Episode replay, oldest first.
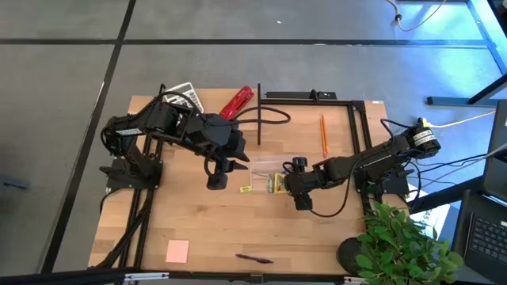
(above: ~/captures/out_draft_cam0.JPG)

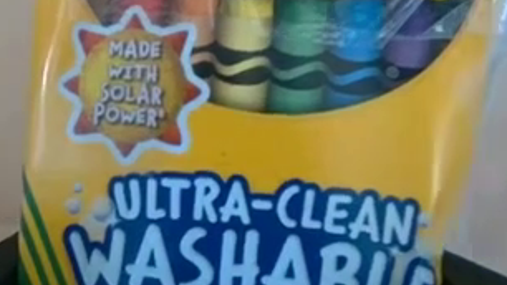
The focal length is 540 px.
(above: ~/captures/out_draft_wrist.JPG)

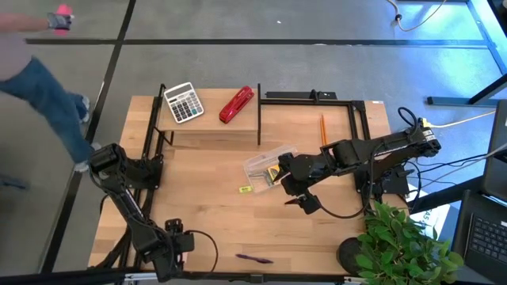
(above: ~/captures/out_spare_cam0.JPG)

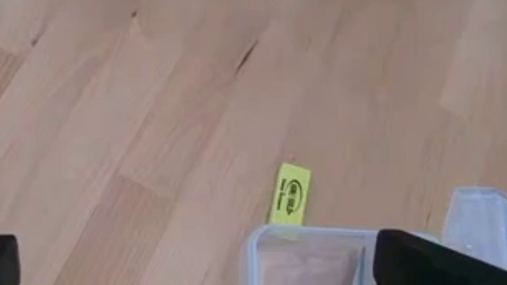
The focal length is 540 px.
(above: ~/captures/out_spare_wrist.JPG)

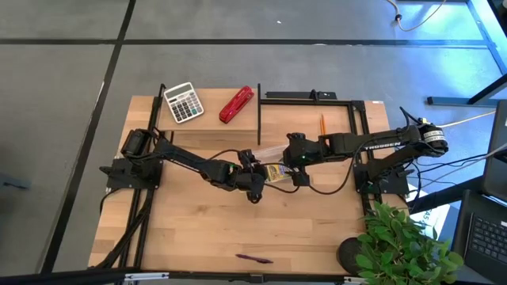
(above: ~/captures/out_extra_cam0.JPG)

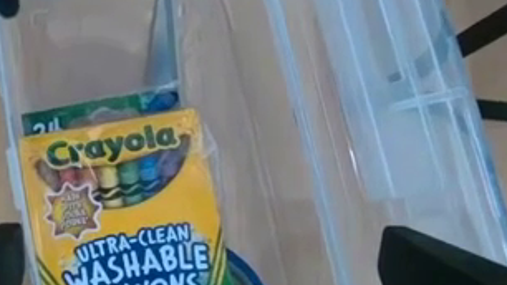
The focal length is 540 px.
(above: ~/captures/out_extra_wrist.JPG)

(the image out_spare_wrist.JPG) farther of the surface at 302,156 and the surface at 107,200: The surface at 302,156.
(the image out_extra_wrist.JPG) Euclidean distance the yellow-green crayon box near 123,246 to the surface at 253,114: 0.107m.
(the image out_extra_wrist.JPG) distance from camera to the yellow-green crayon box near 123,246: 0.194m.
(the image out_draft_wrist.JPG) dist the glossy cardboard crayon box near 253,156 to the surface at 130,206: 0.020m.
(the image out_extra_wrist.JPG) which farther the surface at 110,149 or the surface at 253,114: The surface at 253,114.
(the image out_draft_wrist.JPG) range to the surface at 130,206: 0.078m.
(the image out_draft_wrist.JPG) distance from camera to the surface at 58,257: 0.076m.
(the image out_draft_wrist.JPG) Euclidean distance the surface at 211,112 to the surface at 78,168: 0.022m.
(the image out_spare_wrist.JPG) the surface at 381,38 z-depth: 0.447m.
